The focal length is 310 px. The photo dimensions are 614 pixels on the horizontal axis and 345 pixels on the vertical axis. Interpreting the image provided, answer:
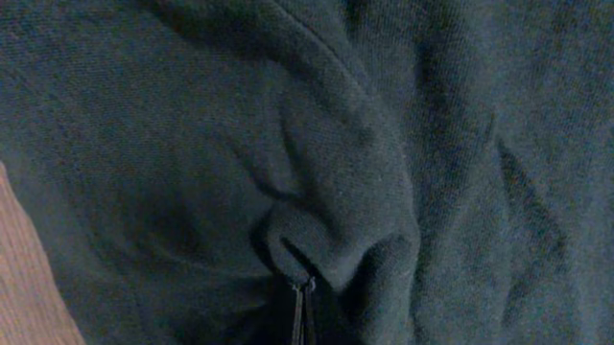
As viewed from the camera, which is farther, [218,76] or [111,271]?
[111,271]

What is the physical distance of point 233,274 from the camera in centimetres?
10.0

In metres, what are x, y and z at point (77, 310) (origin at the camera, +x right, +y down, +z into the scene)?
(-0.084, 0.050, 0.112)

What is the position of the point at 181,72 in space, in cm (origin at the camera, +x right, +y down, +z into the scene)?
(-3.4, -2.7, 8.3)

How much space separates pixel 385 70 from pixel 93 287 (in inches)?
4.69

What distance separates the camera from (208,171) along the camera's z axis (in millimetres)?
92

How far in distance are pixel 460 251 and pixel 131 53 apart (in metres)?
0.111

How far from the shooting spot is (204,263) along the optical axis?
0.323ft

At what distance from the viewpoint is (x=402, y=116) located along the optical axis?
8.6cm

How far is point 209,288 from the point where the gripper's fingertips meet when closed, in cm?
3.4

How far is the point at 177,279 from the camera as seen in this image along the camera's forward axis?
10.4cm

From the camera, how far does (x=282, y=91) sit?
83mm

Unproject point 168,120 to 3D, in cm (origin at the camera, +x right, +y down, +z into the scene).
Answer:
(-3.9, -1.5, 8.7)

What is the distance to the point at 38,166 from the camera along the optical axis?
9.0cm

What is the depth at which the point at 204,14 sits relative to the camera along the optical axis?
0.077 meters

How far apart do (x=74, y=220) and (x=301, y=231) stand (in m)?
0.072

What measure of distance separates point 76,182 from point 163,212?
0.027 meters

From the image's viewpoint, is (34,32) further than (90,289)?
No

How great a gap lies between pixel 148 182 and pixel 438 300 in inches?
3.93

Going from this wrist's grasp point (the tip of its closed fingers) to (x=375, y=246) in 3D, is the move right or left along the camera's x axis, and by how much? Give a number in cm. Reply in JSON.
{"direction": "right", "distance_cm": 2.2}

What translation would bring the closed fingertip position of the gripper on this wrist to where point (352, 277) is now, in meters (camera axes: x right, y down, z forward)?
(0.015, 0.000, 0.004)

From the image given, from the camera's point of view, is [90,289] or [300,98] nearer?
[300,98]

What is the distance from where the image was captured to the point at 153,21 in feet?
0.261

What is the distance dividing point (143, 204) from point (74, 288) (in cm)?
4.6

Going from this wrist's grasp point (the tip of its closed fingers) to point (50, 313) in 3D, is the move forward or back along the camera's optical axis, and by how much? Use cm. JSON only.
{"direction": "forward", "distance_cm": 1.9}
